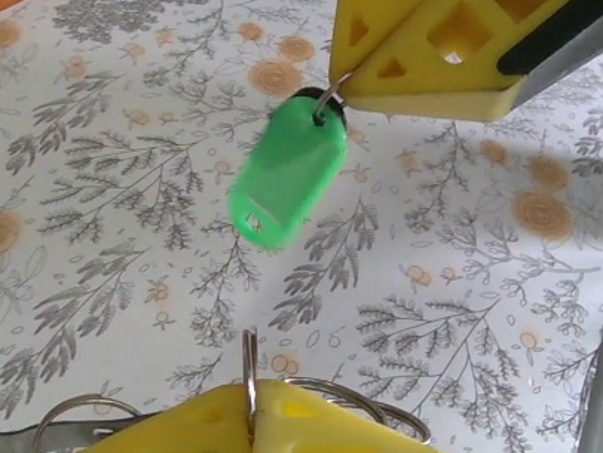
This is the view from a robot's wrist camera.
The estimated depth of the spot at (144, 103) from the camera is 37.9 centimeters.
From where the picture was taken, the spot at (112, 275) is about 30.2 centimeters away.
In this image, the depth of the spot at (385, 291) is roughly 33.2 centimeters.
Measured from the camera, the green-headed key @ (288, 171) is 14.7 centimeters away.
